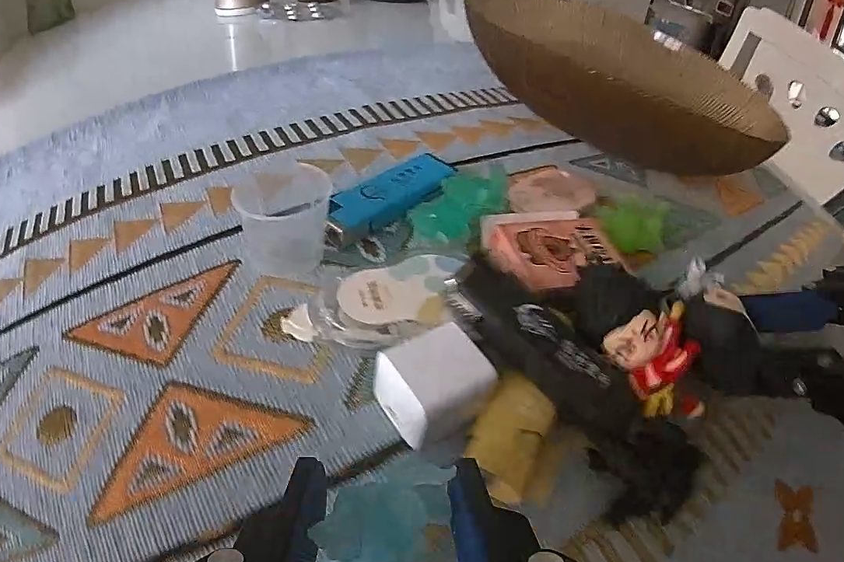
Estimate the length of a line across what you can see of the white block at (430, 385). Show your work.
Real size ≈ 3.5 cm
Endpoints: (387, 417), (478, 350)
Size in pixels = √((478 − 387)² + (417 − 350)²) = 113 px
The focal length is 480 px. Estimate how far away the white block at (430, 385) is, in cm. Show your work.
Depth = focal length × real size ÷ size in pixels = 480 × 3.5 ÷ 113 = 14.9 cm
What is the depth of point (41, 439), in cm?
14.3
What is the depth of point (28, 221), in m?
0.213
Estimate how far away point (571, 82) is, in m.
0.216
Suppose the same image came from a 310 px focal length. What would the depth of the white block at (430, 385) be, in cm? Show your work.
Depth = focal length × real size ÷ size in pixels = 310 × 3.5 ÷ 113 = 9.6 cm
